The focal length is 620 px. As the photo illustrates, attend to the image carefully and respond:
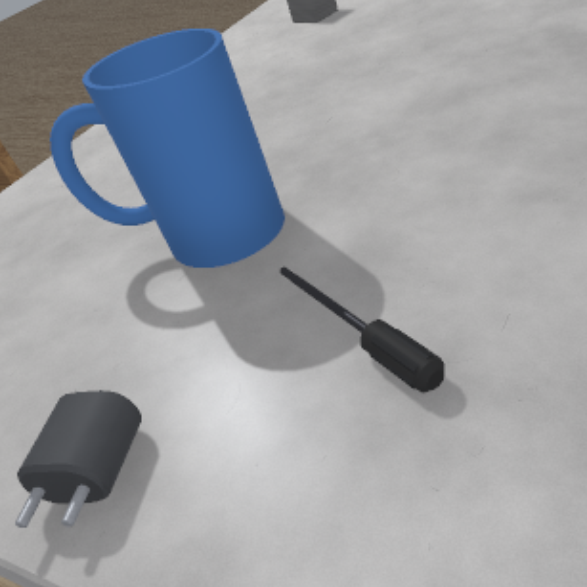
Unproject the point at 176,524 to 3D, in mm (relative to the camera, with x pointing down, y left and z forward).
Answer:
(84, 42, 228)

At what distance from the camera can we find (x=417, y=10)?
596 millimetres

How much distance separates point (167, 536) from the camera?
22.6 centimetres

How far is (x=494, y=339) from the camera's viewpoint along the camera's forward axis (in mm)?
251

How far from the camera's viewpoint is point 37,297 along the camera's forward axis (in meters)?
0.38

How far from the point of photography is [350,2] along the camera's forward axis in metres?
0.67

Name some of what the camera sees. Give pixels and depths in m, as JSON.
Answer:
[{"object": "screwdriver", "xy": [385, 343], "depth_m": 0.247}, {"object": "mug", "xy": [178, 148], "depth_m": 0.310}, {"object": "plug", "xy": [79, 452], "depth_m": 0.237}]

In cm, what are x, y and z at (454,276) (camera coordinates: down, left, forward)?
(-0.8, -7.7, 28.9)

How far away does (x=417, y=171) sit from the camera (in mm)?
372

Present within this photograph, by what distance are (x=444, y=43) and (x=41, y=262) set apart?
353 mm

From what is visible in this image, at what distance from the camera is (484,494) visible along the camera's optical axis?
19.9cm

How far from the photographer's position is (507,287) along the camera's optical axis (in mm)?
273
